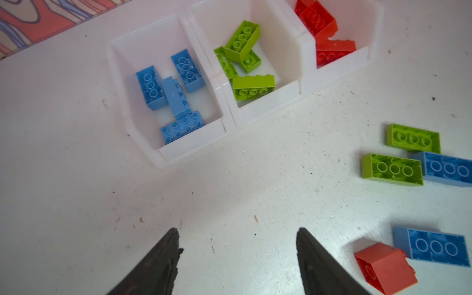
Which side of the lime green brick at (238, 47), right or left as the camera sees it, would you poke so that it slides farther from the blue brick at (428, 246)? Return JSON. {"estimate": "right"}
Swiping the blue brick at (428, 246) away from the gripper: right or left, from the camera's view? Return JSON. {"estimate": "right"}
